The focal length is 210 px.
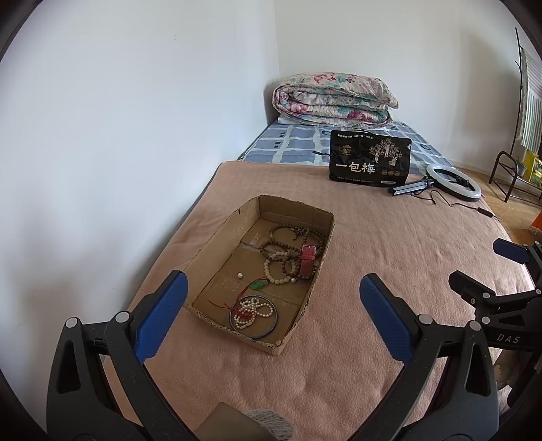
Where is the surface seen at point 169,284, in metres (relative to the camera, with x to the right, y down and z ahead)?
(-0.050, 0.034, 0.089)

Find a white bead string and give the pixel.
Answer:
(252, 310)

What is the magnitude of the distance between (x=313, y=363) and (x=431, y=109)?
1.848m

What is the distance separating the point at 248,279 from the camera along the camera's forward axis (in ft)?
1.079

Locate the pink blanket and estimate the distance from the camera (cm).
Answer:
(390, 244), 36.8 cm

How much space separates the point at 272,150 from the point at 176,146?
46.4 cm

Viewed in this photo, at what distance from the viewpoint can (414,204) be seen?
0.465m

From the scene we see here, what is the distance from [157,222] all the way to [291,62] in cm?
145.6

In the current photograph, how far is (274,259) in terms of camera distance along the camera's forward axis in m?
0.354

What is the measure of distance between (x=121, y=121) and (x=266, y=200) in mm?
322

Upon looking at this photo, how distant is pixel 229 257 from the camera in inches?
14.51

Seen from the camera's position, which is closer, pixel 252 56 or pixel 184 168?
pixel 184 168

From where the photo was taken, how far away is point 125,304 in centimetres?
29.6

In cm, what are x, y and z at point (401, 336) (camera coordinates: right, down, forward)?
(5.3, 5.0, 6.1)

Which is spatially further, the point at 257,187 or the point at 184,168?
the point at 257,187

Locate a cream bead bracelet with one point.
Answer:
(278, 271)

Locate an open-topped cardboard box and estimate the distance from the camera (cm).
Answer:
(217, 248), 34.0 cm

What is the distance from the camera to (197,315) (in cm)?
23.0

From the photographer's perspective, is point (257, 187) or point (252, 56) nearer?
point (257, 187)

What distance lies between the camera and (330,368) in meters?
0.210

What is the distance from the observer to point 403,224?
0.410m

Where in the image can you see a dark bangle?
[271,328]

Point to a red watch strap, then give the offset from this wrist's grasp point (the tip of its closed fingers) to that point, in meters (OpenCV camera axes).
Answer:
(307, 261), offset (0.053, 0.034, 0.163)
